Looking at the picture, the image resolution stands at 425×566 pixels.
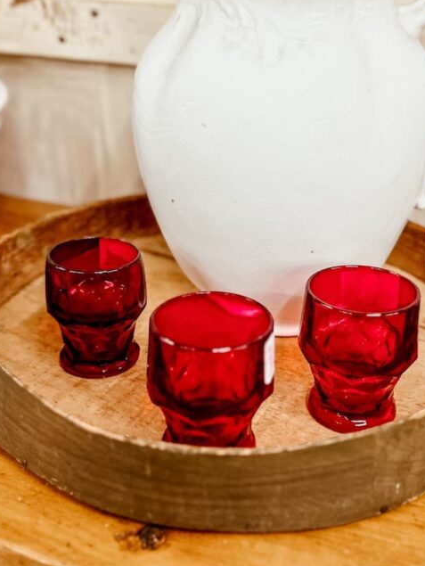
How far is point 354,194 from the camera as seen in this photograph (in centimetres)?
55

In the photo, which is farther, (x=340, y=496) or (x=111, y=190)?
(x=111, y=190)

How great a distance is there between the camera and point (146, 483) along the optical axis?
1.47 feet

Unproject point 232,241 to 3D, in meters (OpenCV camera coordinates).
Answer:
(0.01, -0.03, 0.58)

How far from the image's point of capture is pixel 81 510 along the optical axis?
481 mm

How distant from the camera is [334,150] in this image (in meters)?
0.53

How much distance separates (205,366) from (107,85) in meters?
0.54

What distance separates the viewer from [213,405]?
475mm

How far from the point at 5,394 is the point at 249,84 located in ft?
0.88

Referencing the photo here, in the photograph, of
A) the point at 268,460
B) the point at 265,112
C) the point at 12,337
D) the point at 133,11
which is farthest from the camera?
the point at 133,11

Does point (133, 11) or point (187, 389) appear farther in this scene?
point (133, 11)

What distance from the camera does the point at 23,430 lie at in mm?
497

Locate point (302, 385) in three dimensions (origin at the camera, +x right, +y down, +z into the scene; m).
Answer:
(0.07, 0.08, 0.59)

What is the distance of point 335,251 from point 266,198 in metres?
0.07

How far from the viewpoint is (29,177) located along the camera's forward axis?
100 cm

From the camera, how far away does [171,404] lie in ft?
1.58

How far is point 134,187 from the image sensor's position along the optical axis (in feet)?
3.08

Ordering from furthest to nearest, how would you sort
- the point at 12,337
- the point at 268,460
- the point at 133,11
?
the point at 133,11, the point at 12,337, the point at 268,460

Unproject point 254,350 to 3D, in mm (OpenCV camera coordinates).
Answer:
(26, 41, 463)

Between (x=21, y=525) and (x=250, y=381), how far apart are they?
0.54 ft

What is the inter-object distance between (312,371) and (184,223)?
151 mm

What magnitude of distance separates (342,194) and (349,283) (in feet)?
0.22

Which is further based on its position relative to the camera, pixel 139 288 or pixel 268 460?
pixel 139 288
